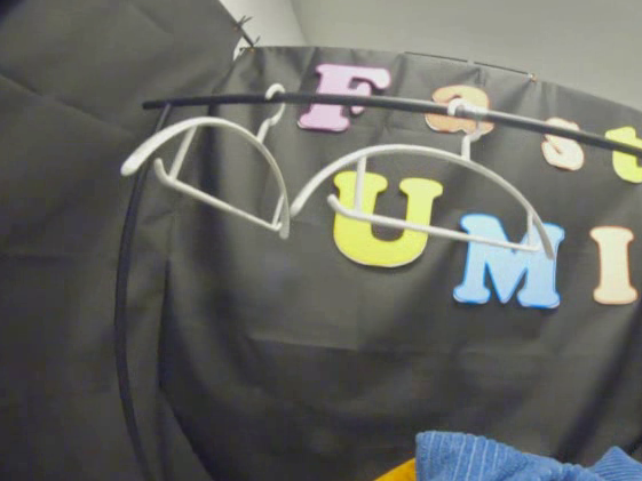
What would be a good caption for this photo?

Two empty white hangers on a dark clothes rail in front of colourful letters.

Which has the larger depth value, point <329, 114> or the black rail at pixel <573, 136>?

point <329, 114>

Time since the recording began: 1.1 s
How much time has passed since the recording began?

1.1 s have passed since the recording began.

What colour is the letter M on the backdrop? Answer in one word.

Blue

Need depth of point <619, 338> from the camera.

approximately 78.9 centimeters

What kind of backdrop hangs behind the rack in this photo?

A dark, creased sheet of fabric hangs behind the rack.

